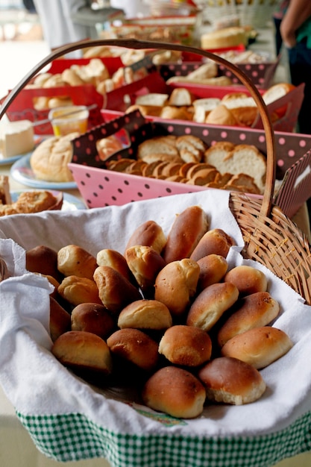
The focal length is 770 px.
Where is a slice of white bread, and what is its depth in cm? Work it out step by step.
Pixel: (239, 161)
Endpoints: (206, 149), (265, 171)
Apparent span = √((265 - 206)² + (171 - 149)²) = 63 px
Physical span ≈ 11.8 cm
Distance = focal length × physical span / apparent span = 770 × 11.8 / 63 = 144.2 cm
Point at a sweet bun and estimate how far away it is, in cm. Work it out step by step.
Pixel: (258, 346)
Endpoints: (221, 350), (291, 342)
Apparent span = √((291 - 221)² + (350 - 342)²) = 70 px
Physical span ≈ 8.4 cm
Distance = focal length × physical span / apparent span = 770 × 8.4 / 70 = 92.4 cm
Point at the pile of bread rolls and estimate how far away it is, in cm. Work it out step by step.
Pixel: (165, 315)
Endpoints: (26, 265), (288, 350)
Apparent span = √((288 - 26)² + (350 - 265)²) = 275 px
Physical span ≈ 34.0 cm
Distance = focal length × physical span / apparent span = 770 × 34.0 / 275 = 95.2 cm
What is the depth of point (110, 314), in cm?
97.2
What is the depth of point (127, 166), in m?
1.436
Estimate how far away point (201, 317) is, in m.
0.951
